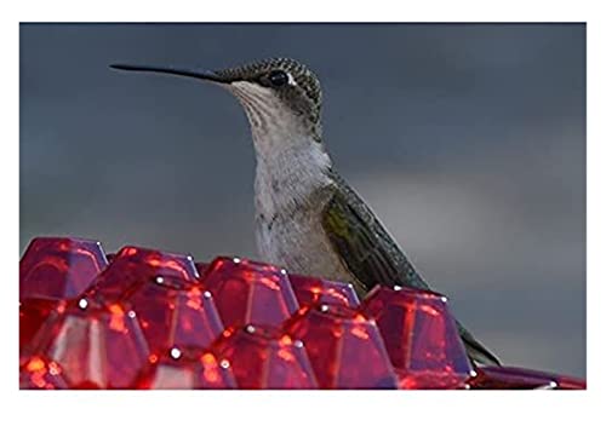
1. What's the distance to the hummingbird from the camera position? Roughly is fine.
Around 11 inches
